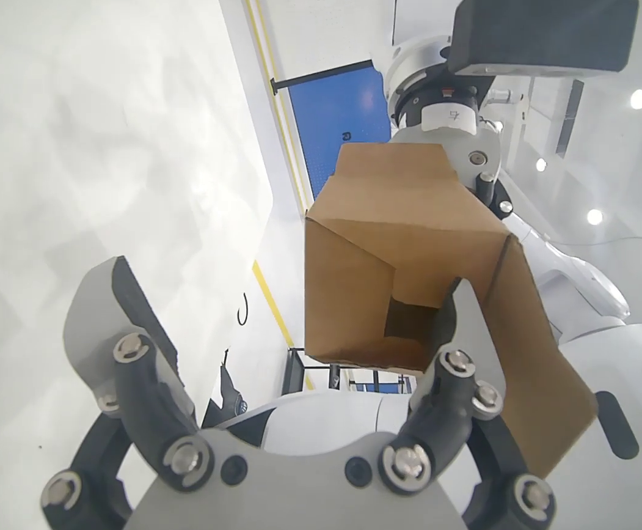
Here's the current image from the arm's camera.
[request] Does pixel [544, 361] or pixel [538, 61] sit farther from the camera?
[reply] pixel [538, 61]
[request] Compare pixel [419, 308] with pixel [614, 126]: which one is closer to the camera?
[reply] pixel [419, 308]
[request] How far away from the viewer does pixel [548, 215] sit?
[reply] 4.795 metres
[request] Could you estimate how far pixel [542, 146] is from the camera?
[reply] 4.633 metres
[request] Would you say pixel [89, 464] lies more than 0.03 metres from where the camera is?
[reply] yes
